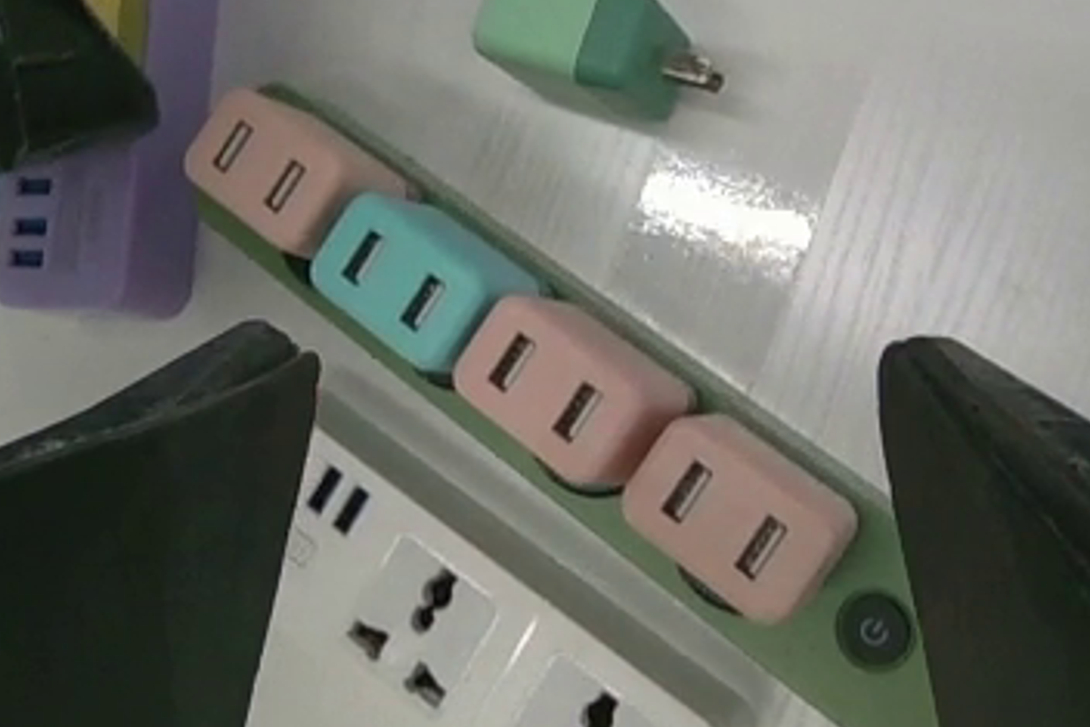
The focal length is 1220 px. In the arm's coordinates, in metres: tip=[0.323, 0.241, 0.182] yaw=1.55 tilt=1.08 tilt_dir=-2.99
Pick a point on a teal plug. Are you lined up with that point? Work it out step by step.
Teal plug: pixel (589, 41)
Going straight down, the gripper lands at: (805, 391)
Error right in the picture ≈ -0.045 m
Error up in the picture ≈ 0.085 m
Picture right, in the arm's axes = (cos(yaw), sin(yaw)) = (cos(1.55), sin(1.55)) = (0.021, 1.000)
Picture up, in the arm's axes = (-sin(yaw), cos(yaw)) = (-1.000, 0.021)
Move = error right × picture right + error up × picture up = -0.045 × (0.021, 1.000) + 0.085 × (-1.000, 0.021) = (-0.086, -0.043) m
New position = tip + move = (0.323, 0.241) + (-0.086, -0.043) = (0.237, 0.198) m
Length of the move = √((-0.086)² + (-0.043)²) = 0.096 m
Lined up (within 0.02 m)? 0.096 ≥ 0.02, so no
